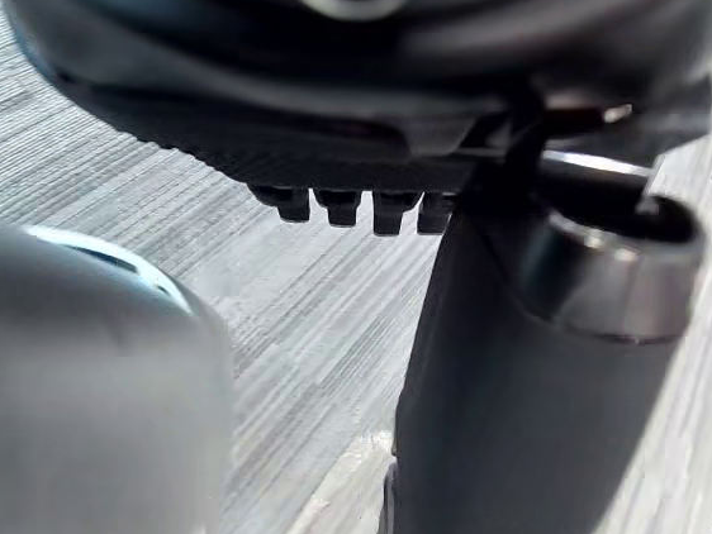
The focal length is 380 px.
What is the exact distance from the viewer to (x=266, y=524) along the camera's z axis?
51.4 centimetres

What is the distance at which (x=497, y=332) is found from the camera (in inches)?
1.89

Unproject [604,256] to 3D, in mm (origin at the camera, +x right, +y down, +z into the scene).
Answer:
(27, -1, 39)

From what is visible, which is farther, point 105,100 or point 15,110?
point 15,110

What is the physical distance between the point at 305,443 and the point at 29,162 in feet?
1.656

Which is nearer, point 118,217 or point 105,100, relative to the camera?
point 105,100

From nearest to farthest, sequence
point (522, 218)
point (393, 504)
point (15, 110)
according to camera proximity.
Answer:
point (522, 218), point (393, 504), point (15, 110)

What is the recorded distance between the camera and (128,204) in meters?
0.507

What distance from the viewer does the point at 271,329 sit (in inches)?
22.01

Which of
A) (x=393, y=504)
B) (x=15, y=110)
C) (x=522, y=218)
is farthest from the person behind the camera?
(x=15, y=110)

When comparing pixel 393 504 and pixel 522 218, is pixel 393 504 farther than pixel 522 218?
Yes

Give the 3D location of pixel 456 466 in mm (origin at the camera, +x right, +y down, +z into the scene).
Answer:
(15, 30, 56)

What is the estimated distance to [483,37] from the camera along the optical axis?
0.040 metres

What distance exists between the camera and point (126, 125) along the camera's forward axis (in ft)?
0.164

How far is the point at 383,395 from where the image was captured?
62.3 centimetres

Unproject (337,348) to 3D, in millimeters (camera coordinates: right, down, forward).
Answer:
(-29, 130, 600)

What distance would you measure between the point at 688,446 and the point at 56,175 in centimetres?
155.3

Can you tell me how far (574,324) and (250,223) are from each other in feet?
1.843

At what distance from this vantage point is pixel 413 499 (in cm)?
6.4

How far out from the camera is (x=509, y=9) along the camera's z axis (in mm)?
38

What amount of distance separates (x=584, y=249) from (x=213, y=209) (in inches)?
22.17

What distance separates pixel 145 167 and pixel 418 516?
22.42 inches

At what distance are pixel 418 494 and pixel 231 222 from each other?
1.772ft
